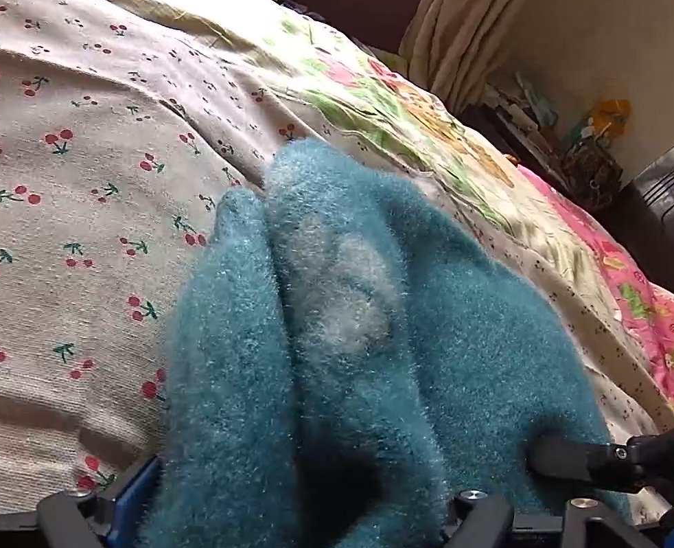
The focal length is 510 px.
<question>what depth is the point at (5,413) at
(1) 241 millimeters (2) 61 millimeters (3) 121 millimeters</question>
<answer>3</answer>
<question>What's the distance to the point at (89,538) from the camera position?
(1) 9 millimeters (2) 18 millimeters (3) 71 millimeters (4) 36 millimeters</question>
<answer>3</answer>
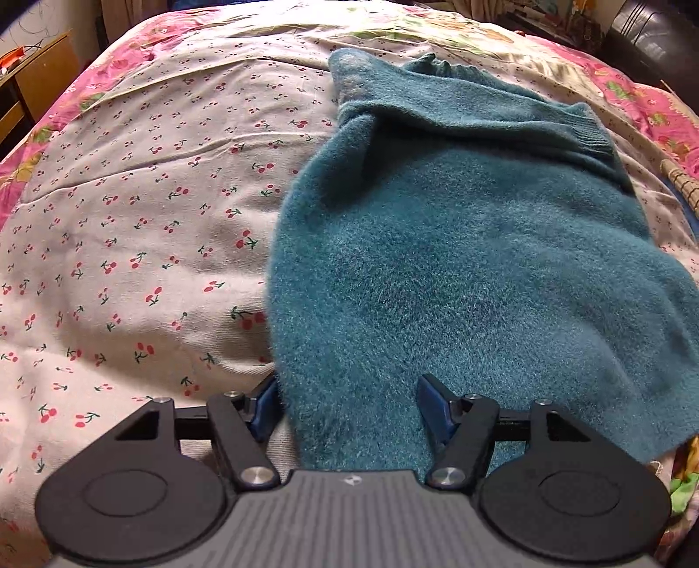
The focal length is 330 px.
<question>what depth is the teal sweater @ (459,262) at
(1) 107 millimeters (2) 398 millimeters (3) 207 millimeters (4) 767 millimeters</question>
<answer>3</answer>
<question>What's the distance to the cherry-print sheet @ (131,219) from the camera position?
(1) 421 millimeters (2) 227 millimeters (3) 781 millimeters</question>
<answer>2</answer>
